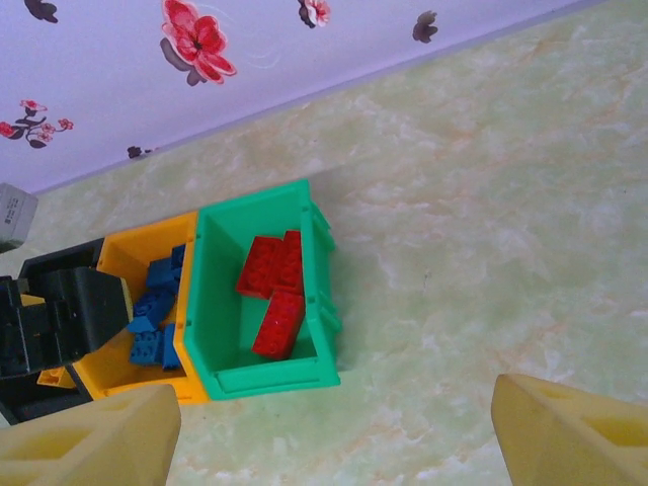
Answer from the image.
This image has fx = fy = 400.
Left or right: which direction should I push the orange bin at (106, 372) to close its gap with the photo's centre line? Right
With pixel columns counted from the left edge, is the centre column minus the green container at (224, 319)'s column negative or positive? Positive
